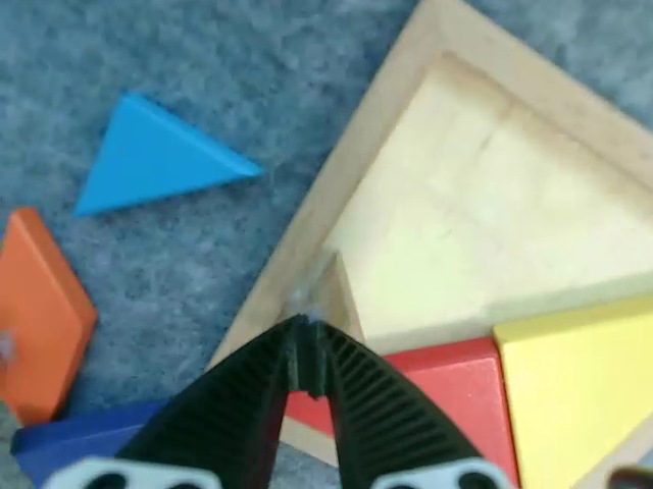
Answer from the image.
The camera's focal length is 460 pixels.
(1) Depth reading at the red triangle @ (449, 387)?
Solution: 12.4 cm
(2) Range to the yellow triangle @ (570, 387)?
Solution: 12.3 cm
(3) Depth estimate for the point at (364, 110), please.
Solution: 10.1 cm
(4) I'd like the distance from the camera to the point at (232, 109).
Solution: 11.0 cm
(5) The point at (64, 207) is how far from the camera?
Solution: 12.0 cm
